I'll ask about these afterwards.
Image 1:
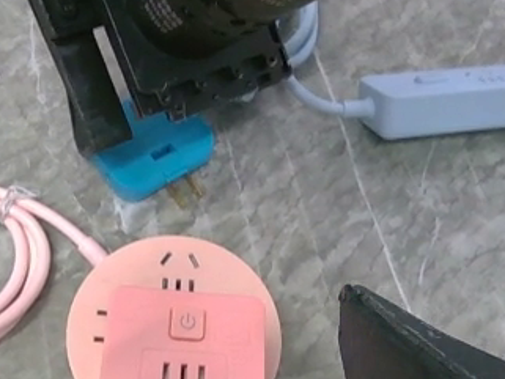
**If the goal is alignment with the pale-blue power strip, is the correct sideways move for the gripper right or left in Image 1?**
right

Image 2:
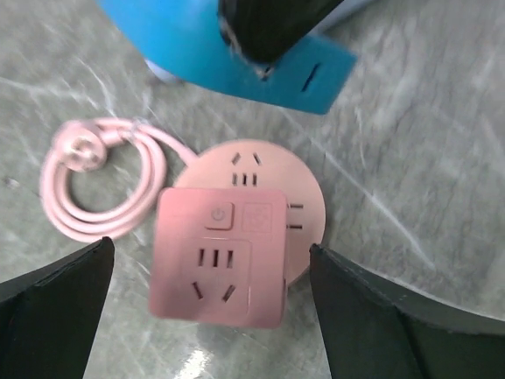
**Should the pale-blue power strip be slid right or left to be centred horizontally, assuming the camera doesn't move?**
right

